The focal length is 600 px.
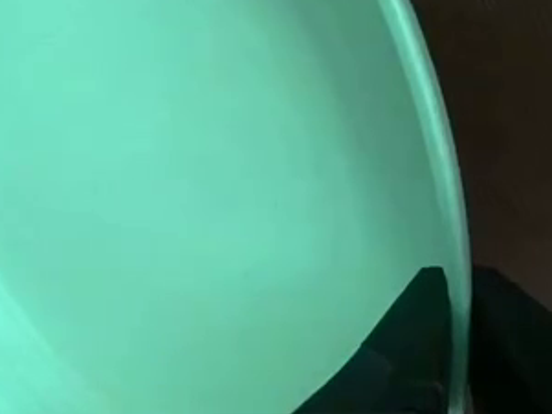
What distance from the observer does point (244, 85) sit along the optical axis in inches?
5.88

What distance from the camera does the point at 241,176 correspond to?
0.528 feet

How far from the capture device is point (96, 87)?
0.181 metres

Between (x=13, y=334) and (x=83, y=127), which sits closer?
(x=83, y=127)

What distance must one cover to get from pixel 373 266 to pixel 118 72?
0.296 feet

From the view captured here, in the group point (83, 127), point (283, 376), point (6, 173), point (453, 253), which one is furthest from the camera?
point (6, 173)

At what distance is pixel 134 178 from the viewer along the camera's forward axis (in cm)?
18.5

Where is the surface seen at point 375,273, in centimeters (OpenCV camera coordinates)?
(2.3, 1.6, 13.8)

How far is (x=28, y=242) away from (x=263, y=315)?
9.9 centimetres

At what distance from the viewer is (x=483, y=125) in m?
0.129

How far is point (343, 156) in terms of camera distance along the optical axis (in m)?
0.136

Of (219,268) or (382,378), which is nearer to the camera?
(382,378)

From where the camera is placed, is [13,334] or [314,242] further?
[13,334]

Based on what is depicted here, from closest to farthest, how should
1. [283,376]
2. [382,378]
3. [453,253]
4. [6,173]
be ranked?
[382,378] → [453,253] → [283,376] → [6,173]

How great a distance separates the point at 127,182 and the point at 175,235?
22 millimetres

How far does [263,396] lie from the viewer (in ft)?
0.560

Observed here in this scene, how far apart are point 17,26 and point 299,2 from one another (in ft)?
0.334

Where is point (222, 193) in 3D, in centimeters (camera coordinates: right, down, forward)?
(-1.3, -0.4, 16.7)

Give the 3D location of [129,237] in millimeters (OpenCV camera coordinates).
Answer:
(-44, 9, 196)

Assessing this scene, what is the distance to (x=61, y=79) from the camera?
18.8 cm

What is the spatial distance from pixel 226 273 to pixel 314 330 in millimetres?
32

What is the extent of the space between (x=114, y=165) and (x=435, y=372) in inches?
5.63

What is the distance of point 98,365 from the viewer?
0.217 meters
